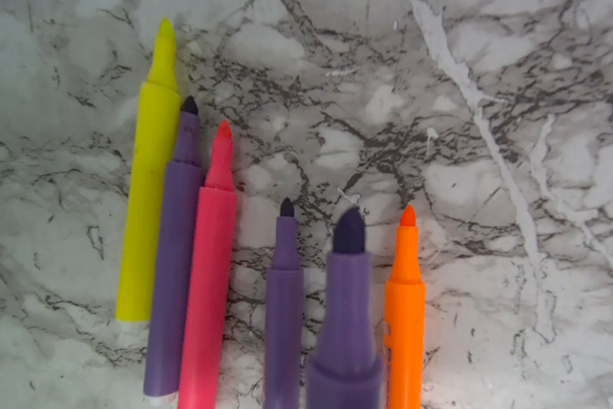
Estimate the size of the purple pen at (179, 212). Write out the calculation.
Physical size ≈ 12.3 cm
Opposite edges: (157, 405), (193, 99)
Apparent size = sqrt((193 - 157)^2 + (405 - 99)^2) = 308 px
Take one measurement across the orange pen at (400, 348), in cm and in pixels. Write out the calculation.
Physical size ≈ 1.4 cm
Opposite edges: (386, 348), (423, 349)
Apparent size = sqrt((423 - 386)^2 + (349 - 348)^2) = 37 px
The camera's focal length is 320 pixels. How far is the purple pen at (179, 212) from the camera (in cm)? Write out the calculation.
Distance from the camera = focal length * physical size / apparent size = 320 * 12.3 / 308 = 12.8 cm
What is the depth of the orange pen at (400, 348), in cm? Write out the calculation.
Distance from the camera = focal length * physical size / apparent size = 320 * 1.4 / 37 = 12.1 cm
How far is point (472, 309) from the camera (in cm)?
12.2
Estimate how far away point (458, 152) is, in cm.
12.0
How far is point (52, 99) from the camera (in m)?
0.15
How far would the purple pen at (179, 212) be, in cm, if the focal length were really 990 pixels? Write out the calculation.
Distance from the camera = focal length * physical size / apparent size = 990 * 12.3 / 308 = 39.5 cm
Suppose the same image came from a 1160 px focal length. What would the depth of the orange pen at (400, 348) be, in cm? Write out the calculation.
Distance from the camera = focal length * physical size / apparent size = 1160 * 1.4 / 37 = 43.9 cm
